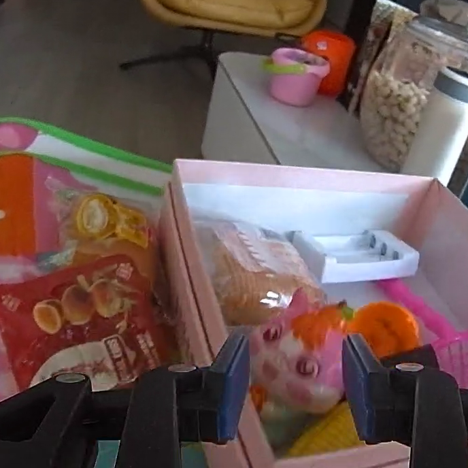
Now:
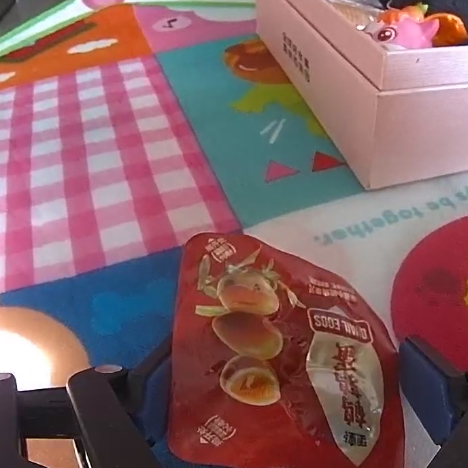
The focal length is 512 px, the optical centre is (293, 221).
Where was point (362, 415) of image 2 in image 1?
out of view
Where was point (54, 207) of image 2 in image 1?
out of view
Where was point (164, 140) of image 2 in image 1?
hidden
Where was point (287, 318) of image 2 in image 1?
out of view
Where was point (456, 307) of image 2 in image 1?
out of view
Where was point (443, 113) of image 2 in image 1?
out of view
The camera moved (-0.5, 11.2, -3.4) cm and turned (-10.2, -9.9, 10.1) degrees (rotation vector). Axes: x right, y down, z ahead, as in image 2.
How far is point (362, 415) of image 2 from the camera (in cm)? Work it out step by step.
Same point in image 1: out of view, so can't triangulate
Depth ≈ 11.8 cm
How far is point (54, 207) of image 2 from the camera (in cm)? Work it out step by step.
Same point in image 1: out of view, so can't triangulate
Depth ≈ 22.1 cm
